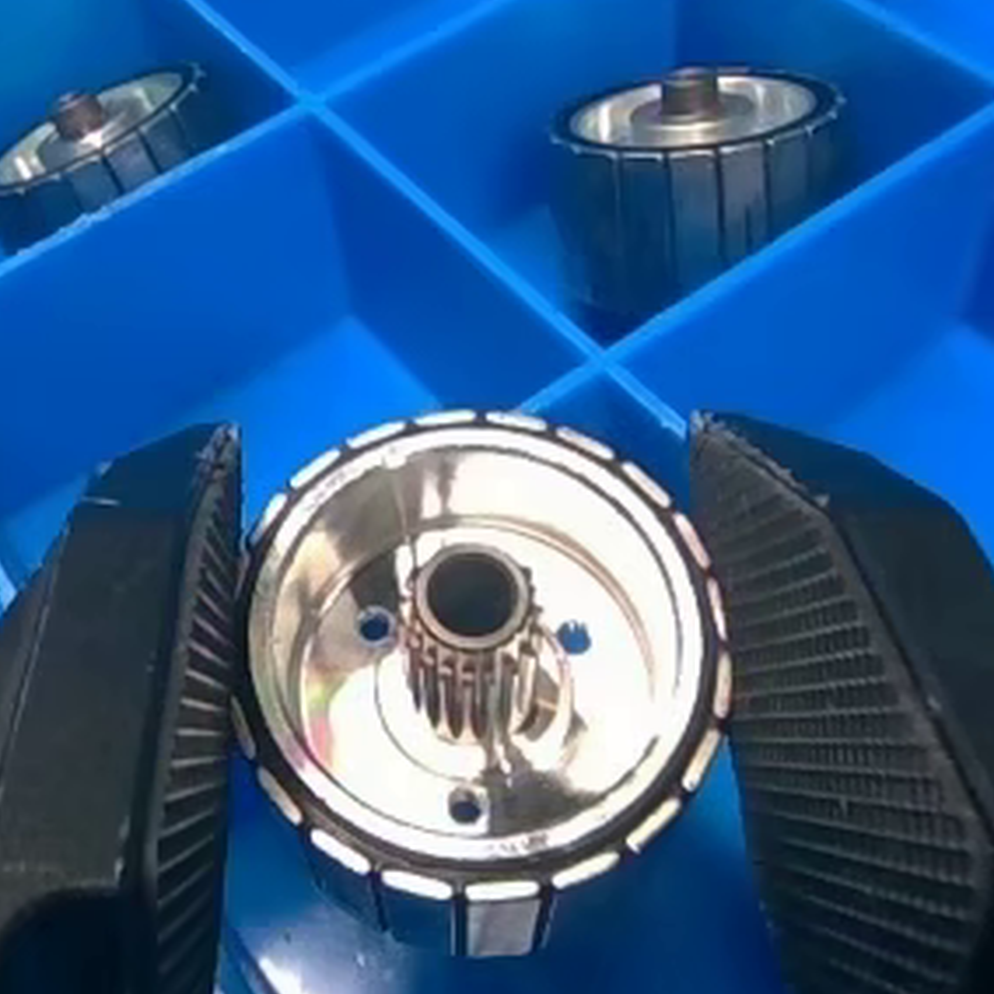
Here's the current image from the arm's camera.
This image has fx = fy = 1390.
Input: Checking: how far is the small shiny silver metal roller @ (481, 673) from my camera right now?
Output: 9.2 cm.
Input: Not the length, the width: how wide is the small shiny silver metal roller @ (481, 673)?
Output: 3.5 cm.
